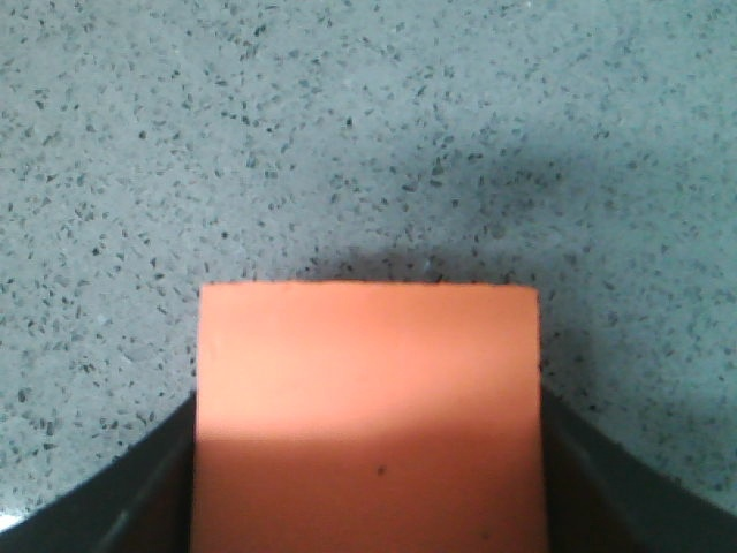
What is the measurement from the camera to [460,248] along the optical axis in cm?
16.6

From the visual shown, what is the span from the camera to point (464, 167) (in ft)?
0.56

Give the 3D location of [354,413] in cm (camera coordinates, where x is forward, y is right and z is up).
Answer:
(9.5, -0.2, -2.5)

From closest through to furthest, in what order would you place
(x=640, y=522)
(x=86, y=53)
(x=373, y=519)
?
(x=640, y=522) → (x=373, y=519) → (x=86, y=53)

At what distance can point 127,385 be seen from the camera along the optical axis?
6.04 inches

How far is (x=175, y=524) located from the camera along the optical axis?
0.222 feet

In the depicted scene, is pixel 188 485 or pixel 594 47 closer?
pixel 188 485

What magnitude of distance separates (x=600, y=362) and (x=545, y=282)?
0.088ft

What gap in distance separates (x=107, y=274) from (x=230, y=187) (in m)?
0.04

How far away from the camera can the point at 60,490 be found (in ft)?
0.48

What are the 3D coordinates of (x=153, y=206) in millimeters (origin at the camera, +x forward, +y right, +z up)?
(164, -61, 16)

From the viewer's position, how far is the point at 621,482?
2.92 inches

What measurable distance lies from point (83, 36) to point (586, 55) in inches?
6.11

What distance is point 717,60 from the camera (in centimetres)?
18.2

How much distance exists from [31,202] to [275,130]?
2.82 inches

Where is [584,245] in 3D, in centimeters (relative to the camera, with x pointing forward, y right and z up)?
(16.8, 6.5, 0.5)

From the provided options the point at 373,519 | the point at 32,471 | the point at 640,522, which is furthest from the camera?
the point at 32,471

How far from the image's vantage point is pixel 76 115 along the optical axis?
16.8 cm

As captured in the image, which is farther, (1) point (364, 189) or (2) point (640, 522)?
(1) point (364, 189)

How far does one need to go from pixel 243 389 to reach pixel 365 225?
0.08m

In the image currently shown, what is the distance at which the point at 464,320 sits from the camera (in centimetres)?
10.0

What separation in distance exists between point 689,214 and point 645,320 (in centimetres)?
3.6
